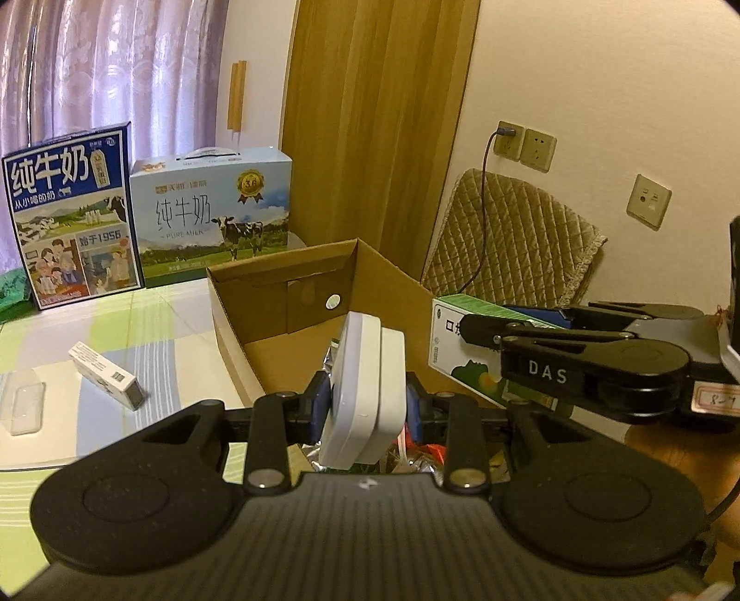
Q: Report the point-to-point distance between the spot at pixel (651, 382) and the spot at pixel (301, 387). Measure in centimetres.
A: roughly 37.8 centimeters
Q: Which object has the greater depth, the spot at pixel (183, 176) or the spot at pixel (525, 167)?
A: the spot at pixel (525, 167)
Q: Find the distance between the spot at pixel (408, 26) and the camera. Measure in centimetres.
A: roughly 61.8 centimeters
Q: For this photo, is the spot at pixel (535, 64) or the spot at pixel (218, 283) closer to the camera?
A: the spot at pixel (218, 283)
